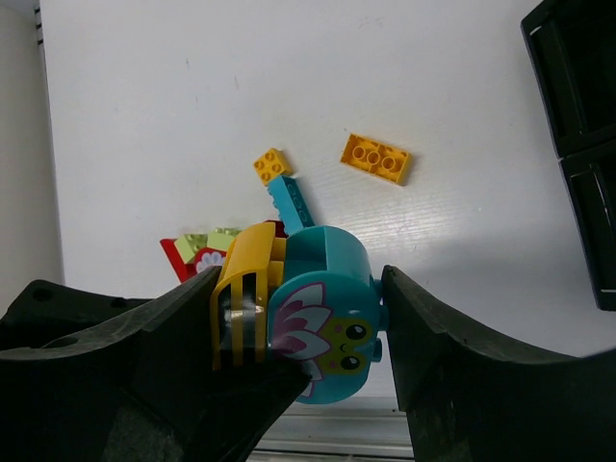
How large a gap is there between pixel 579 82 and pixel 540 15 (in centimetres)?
6.1

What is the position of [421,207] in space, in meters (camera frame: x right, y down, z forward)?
(0.102, -0.020, 0.368)

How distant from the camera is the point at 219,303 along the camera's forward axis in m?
0.13

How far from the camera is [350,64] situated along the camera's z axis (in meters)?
0.40

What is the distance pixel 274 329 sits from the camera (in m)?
0.13

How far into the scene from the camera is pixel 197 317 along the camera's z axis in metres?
0.12

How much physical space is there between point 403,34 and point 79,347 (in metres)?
0.40

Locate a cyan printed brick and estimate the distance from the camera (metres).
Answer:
[332, 289], 0.120 metres

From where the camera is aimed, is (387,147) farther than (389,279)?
Yes

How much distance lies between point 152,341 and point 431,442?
0.223ft

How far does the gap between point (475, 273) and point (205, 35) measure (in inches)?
17.14

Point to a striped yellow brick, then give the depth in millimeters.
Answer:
(244, 289), 129 millimeters

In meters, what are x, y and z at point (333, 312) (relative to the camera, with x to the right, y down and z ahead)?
(0.006, 0.027, 0.123)

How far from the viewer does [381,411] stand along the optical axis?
0.39 metres

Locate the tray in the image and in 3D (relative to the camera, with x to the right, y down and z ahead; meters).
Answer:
[577, 155], at (0.196, -0.055, 0.280)

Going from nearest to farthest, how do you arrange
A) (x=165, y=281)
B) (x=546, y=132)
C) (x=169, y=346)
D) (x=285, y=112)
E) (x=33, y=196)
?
(x=169, y=346), (x=546, y=132), (x=285, y=112), (x=165, y=281), (x=33, y=196)

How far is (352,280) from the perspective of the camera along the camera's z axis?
0.392ft

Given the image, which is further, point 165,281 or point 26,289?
point 165,281

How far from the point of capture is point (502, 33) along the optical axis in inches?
13.43

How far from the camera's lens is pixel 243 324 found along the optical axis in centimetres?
13.0
